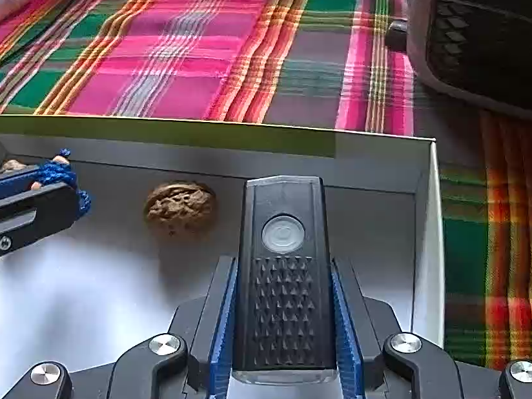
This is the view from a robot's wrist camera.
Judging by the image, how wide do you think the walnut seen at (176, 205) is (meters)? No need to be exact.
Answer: About 0.02 m.
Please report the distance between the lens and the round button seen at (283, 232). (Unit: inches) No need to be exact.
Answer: That's 5 in.
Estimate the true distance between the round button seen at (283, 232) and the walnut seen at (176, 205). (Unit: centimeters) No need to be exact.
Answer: Looks like 5 cm.
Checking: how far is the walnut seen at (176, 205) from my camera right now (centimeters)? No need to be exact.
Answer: 15 cm from the camera.
